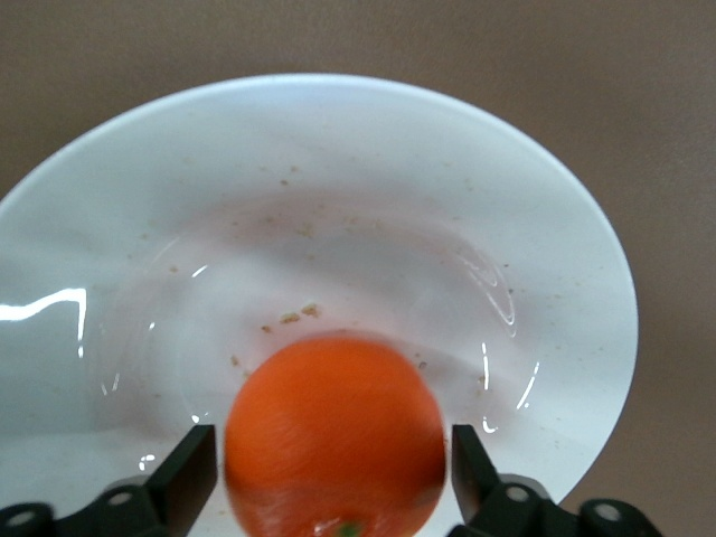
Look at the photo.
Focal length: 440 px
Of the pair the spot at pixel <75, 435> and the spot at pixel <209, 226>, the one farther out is the spot at pixel <75, 435>.
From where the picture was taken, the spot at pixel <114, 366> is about 15.2 cm away.
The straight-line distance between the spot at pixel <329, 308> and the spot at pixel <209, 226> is 4.9 cm.
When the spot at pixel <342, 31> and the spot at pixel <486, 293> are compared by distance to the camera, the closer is the spot at pixel <342, 31>.
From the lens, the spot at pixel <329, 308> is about 15.5 cm away.
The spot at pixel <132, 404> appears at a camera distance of 16.2 cm.
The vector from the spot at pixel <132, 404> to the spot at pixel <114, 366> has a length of 1.9 cm.
